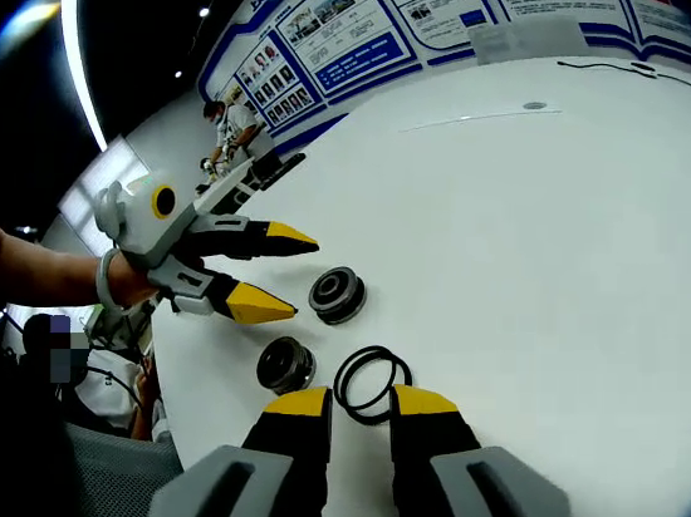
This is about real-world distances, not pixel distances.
The spot at pixel column 293, row 85 lies at a distance from the spot at pixel column 493, row 413 of about 334.2 cm.
The spot at pixel column 405, row 289 lies at roughly 18.4 cm from the camera.
The spot at pixel column 493, row 413 lies at roughly 9.5 cm from the camera.
In camera coordinates, the spot at pixel column 339, row 128 has a depth of 77.9 cm.
The spot at pixel column 405, row 289 lies at a distance from the spot at pixel column 339, row 128 of about 74.1 cm.
Checking the spot at pixel column 481, row 79 against the spot at pixel column 403, row 60, the farther from the camera turns out to be the spot at pixel column 403, row 60.
The estimated distance from the spot at pixel column 481, row 79 to the spot at pixel column 403, row 60 is 174.9 cm.
